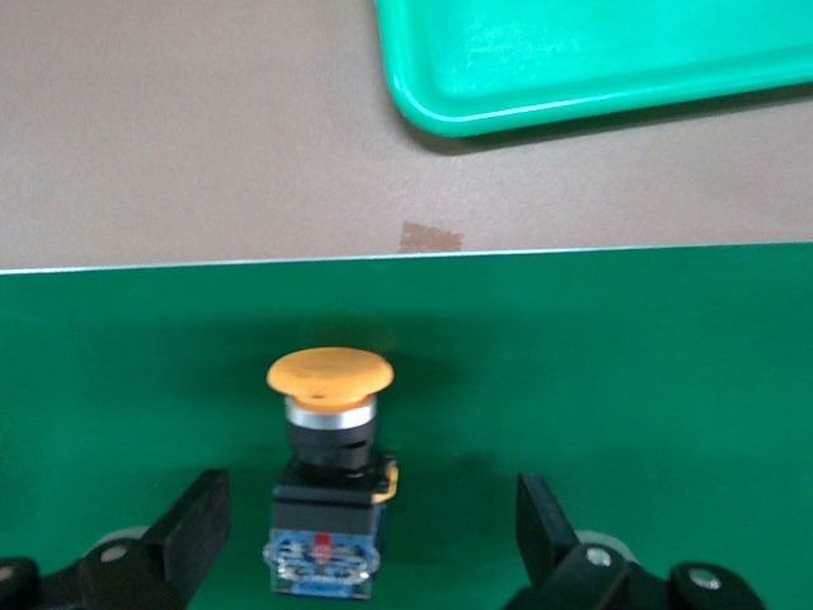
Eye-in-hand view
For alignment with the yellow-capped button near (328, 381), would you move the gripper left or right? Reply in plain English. The yellow-capped button near (328, 381)? left.
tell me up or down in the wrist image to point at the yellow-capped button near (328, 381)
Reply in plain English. Up, toward the yellow-capped button near (328, 381).
